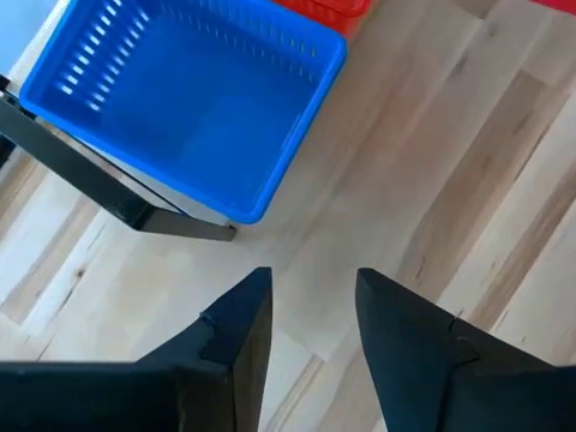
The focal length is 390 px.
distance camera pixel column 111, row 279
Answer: ~322 millimetres.
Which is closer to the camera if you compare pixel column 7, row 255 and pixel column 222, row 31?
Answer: Pixel column 222, row 31.
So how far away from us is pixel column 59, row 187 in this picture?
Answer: ~332 millimetres.
